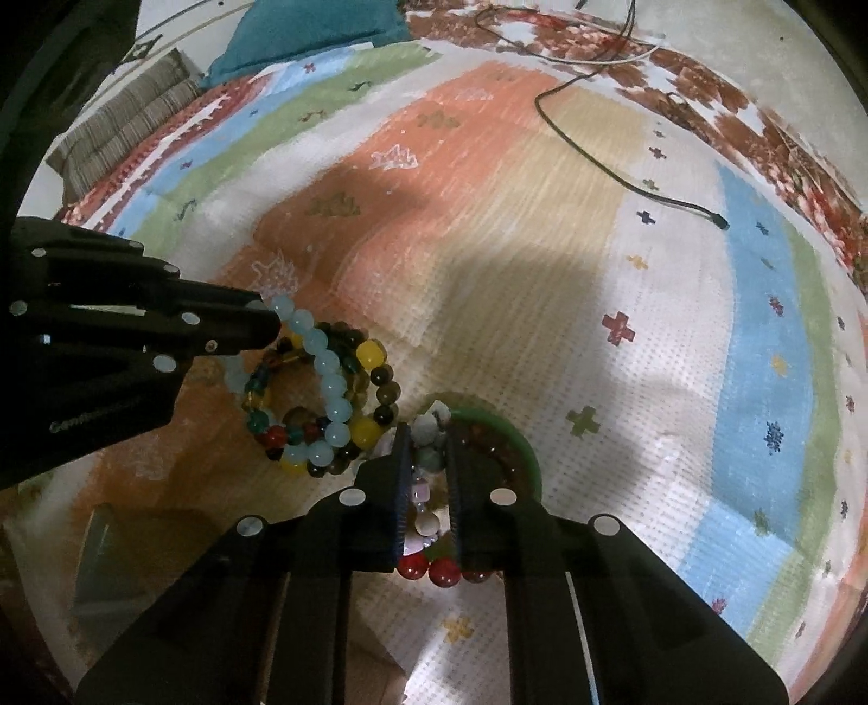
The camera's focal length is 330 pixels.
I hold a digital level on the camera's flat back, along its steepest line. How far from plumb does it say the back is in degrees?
68

